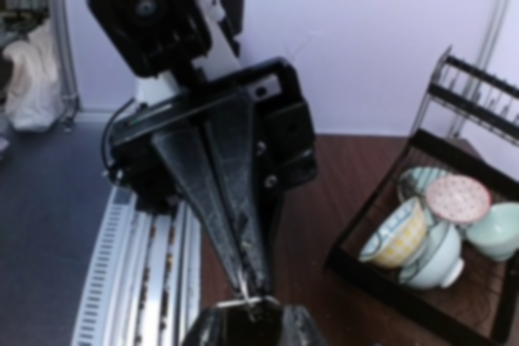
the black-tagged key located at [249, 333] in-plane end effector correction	left by 0 cm, down by 2 cm
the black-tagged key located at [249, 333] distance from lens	11 cm
